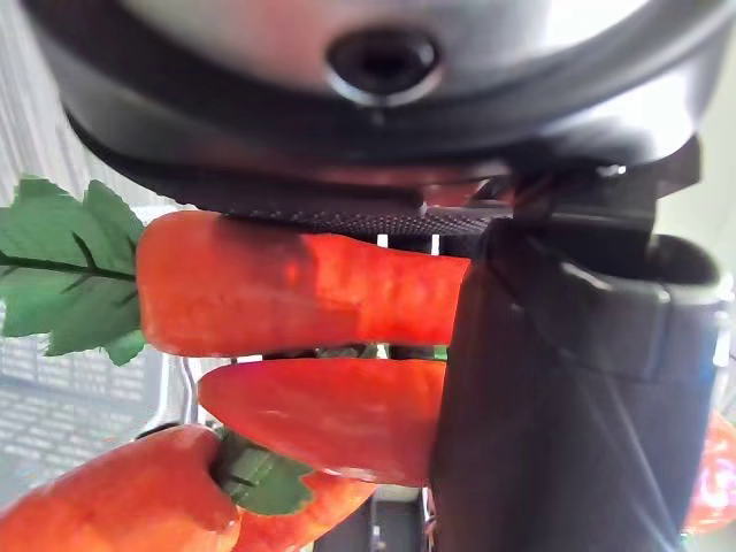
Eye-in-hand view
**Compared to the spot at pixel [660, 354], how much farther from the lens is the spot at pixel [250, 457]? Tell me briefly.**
4.9 cm more distance.

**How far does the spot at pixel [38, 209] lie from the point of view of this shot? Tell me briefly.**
It's 7.5 cm away.

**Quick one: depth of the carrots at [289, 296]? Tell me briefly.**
It's about 7.9 cm away.

